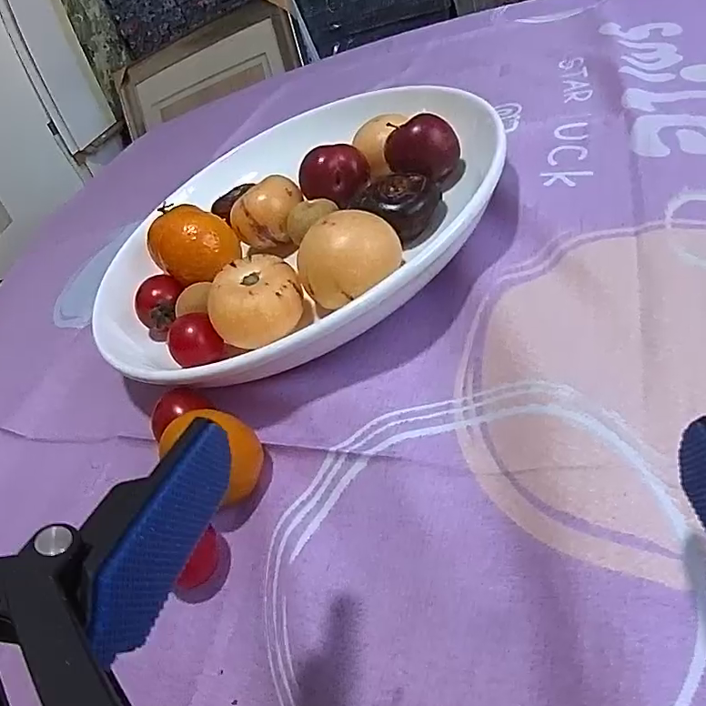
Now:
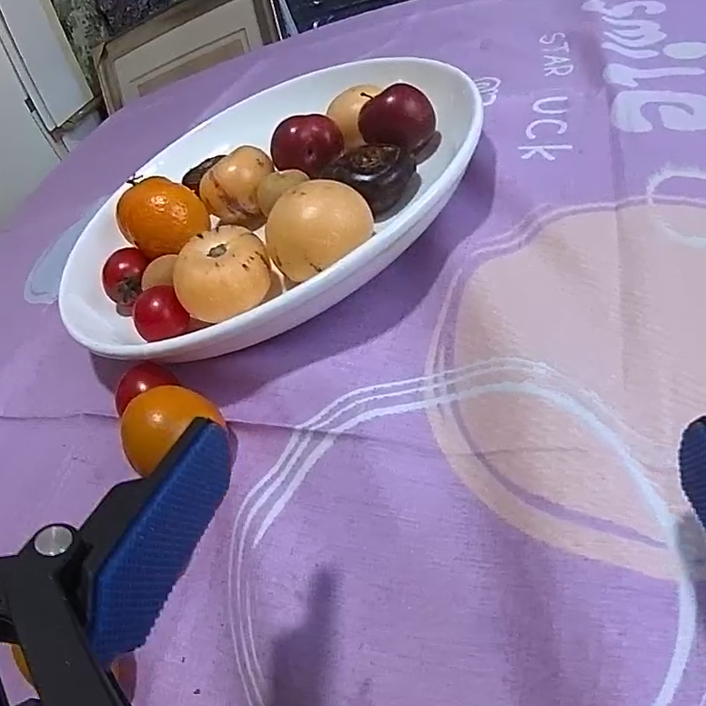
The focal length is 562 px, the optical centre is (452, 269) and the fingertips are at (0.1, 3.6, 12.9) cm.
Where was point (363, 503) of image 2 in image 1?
[395, 521]
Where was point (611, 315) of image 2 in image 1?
[632, 338]
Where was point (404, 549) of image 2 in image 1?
[433, 564]
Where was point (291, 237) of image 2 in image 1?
[322, 266]
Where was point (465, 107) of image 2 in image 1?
[488, 136]
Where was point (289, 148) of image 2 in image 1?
[318, 178]
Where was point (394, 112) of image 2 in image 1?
[419, 141]
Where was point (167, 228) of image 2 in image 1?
[199, 256]
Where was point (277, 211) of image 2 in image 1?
[308, 240]
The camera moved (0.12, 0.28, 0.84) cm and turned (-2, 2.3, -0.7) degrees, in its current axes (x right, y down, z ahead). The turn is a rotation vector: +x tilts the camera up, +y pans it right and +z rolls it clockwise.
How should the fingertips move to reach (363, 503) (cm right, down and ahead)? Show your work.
In image 1: (395, 521)
Lens distortion: too large to triangulate
Depth by eye: about 16.2 cm
Right of the camera: about -2.8 cm
Down from the camera: about 7.3 cm
From the fingertips = (right, down, depth) - fingertips = (-2.8, 7.3, 16.2) - (0.1, 3.6, 12.9) = (-2.9, 3.7, 3.3) cm
If I closed now, would that point be between the fingertips? no
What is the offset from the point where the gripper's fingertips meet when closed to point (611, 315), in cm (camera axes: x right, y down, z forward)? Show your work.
In image 1: (632, 338)
Lens distortion: small
Corrected for the turn = (632, 338) rotated by (2, -2.3, 0.7) degrees = (606, 319)
Parallax in x = 606 - 611 = -5 px, too small to triangulate
Depth by eye: about 19.1 cm
Right of the camera: about 5.6 cm
Down from the camera: about 1.6 cm
From the fingertips = (right, down, depth) - fingertips = (5.6, 1.6, 19.1) - (0.1, 3.6, 12.9) = (5.5, -2.0, 6.2) cm
If I closed now, would that point be between the fingertips? no
